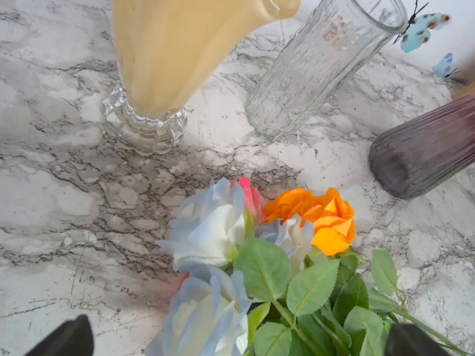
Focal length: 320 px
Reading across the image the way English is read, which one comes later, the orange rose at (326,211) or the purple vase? the purple vase
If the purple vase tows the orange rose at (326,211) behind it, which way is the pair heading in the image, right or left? right
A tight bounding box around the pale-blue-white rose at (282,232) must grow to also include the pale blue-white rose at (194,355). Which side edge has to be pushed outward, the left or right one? left
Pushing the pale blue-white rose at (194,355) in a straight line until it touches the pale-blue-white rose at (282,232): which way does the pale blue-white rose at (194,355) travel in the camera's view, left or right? right
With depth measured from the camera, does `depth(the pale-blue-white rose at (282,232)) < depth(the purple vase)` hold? yes
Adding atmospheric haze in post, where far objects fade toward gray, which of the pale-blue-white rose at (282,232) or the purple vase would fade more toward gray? the purple vase
